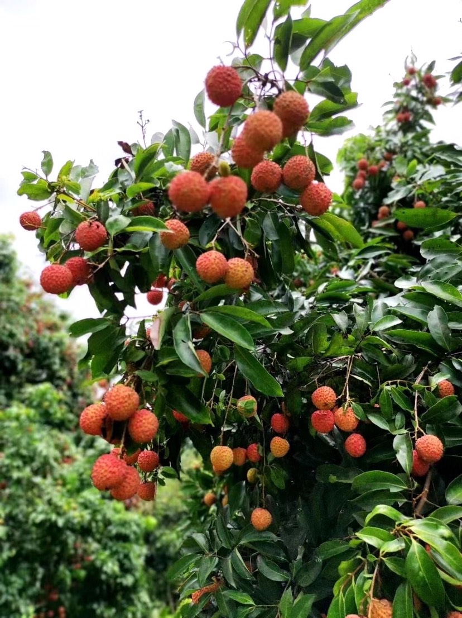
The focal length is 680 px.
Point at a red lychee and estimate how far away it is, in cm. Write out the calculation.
Location: (228, 196)
Edge pixels: (223, 218), (232, 176)
Size in the image = sqrt((232 - 223)^2 + (218 - 176)^2) = 43 px
Actual size ≈ 3.5 cm
Distance from the camera = focal length * actual size / size in the image = 680 * 3.5 / 43 = 55.3 cm
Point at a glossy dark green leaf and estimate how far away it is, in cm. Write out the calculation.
Location: (256, 373)
Edge pixels: (234, 346), (279, 396)
Size in the image = sqrt((279 - 234)^2 + (396 - 346)^2) = 67 px
Actual size ≈ 6.8 cm
Distance from the camera = focal length * actual size / size in the image = 680 * 6.8 / 67 = 69.0 cm
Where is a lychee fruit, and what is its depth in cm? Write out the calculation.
Location: (291, 111)
Edge pixels: (289, 90), (293, 134)
Size in the image = sqrt((293 - 289)^2 + (134 - 90)^2) = 44 px
Actual size ≈ 3.8 cm
Distance from the camera = focal length * actual size / size in the image = 680 * 3.8 / 44 = 58.7 cm
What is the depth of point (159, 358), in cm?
65.9
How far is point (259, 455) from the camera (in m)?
0.820
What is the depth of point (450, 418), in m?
0.698
